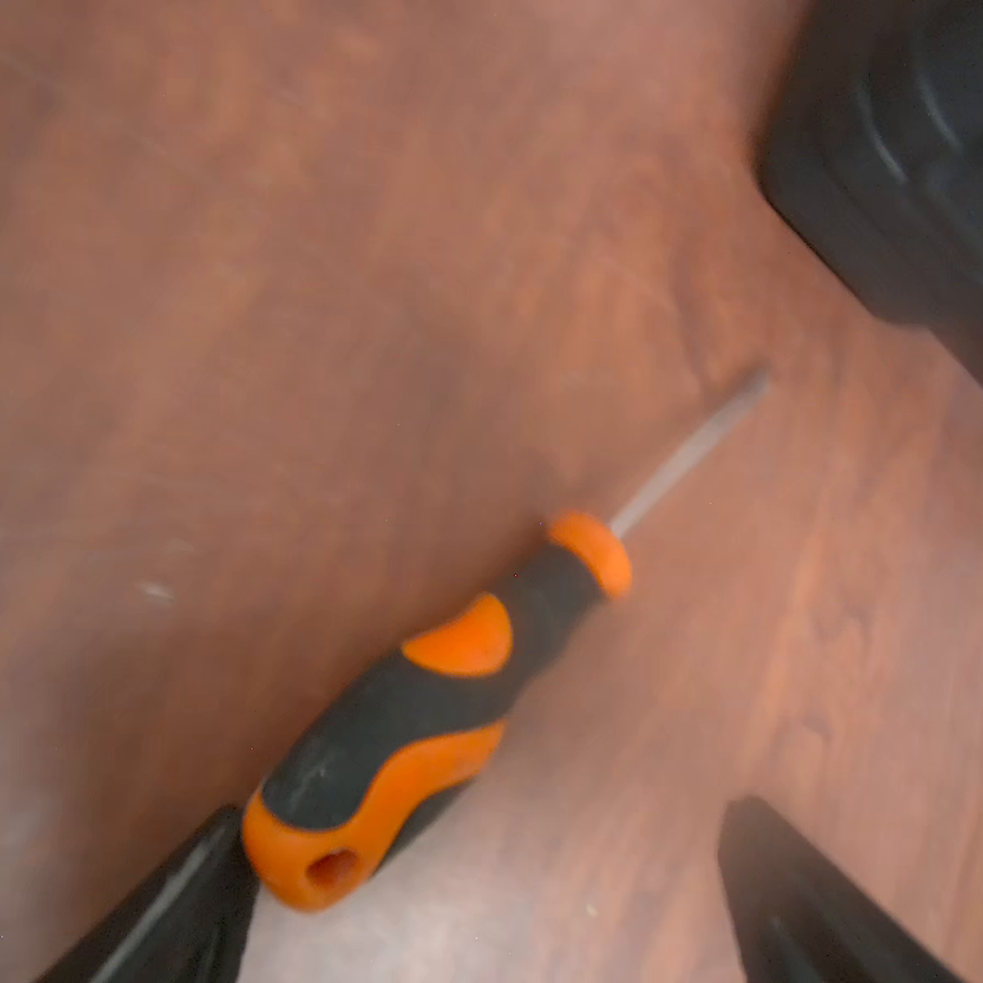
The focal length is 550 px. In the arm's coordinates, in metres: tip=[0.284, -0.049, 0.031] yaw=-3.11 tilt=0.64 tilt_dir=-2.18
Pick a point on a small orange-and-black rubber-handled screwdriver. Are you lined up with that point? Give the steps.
Small orange-and-black rubber-handled screwdriver: pixel (428, 707)
Where the gripper would land if lowered vertically: (456, 772)
Error right in the image ≈ -0.012 m
Error up in the image ≈ 0.019 m
Image right, in the arm's axes = (cos(yaw), sin(yaw)) = (cos(-3.11), sin(-3.11)) = (-1.000, -0.032)
Image up, in the arm's axes = (-sin(yaw), cos(yaw)) = (0.032, -1.000)
Move = error right × image right + error up × image up = -0.012 × (-1.000, -0.032) + 0.019 × (0.032, -1.000) = (0.013, -0.019) m
Target = tip + move = (0.284, -0.049) + (0.013, -0.019) = (0.297, -0.068) m
Distance to move = √(0.013² + (-0.019)²) = 0.023 m
Lined up (within 0.02 m)? 0.023 ≥ 0.02, so no
